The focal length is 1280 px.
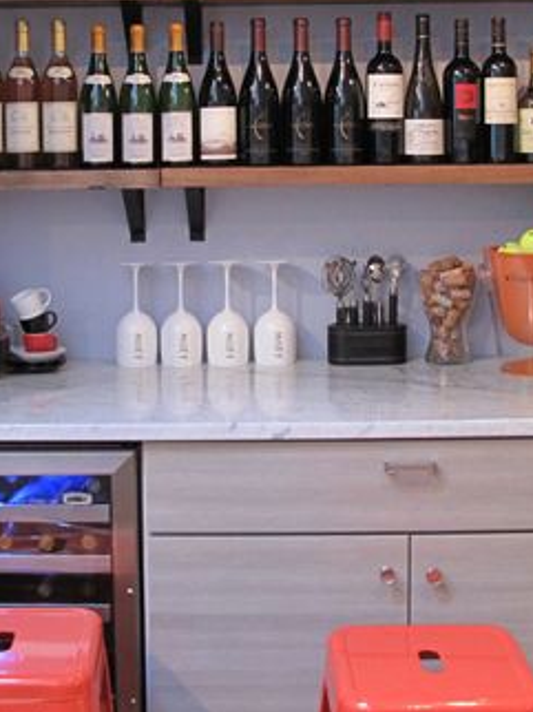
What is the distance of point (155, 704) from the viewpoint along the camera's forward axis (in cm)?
231

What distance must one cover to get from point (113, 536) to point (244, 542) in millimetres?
226

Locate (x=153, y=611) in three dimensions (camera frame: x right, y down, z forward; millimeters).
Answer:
(-194, 432, 2284)

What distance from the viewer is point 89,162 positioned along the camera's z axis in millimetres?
2566

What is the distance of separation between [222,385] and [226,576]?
0.41m

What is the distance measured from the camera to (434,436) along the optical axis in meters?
2.23

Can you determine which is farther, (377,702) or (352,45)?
(352,45)

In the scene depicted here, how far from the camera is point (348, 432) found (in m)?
2.23

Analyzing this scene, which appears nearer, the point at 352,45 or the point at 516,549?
the point at 516,549

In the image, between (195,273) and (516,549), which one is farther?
(195,273)

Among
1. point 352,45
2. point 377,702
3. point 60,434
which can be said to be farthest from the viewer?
point 352,45

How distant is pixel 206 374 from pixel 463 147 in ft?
2.32

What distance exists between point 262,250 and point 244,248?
4 centimetres

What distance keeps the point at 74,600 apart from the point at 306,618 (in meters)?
0.43

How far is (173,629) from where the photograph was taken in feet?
7.51

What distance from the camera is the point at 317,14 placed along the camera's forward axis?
8.77 feet

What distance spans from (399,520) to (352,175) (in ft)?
2.20

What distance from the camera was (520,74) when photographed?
272 centimetres

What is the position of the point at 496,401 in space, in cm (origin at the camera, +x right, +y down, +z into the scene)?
(42, 8, 235)

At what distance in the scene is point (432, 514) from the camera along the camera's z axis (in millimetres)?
2263

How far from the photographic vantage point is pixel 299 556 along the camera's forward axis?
2273 millimetres

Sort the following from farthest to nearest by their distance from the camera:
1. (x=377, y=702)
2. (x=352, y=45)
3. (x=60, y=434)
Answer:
(x=352, y=45)
(x=60, y=434)
(x=377, y=702)

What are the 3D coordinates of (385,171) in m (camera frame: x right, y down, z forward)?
(0.23, -0.36, 2.48)
